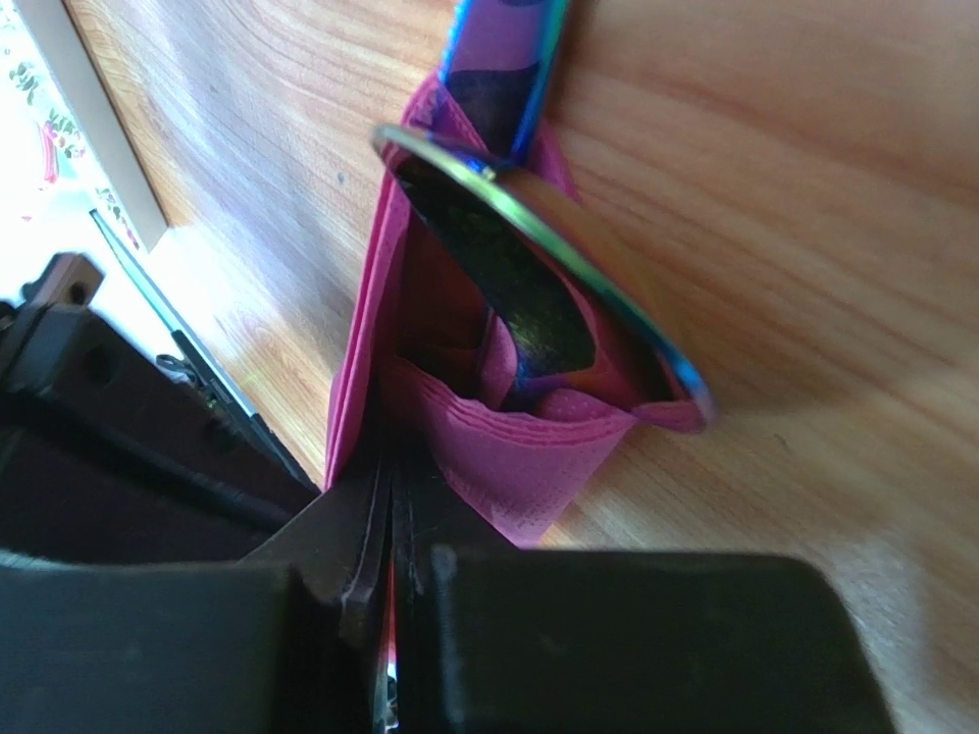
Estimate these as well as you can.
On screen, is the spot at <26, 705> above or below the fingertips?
The spot at <26, 705> appears below the fingertips in the photo.

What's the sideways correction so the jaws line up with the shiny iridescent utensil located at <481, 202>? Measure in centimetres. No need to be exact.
It comes to 1 centimeter right.

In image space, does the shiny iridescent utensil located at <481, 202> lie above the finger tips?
Yes.

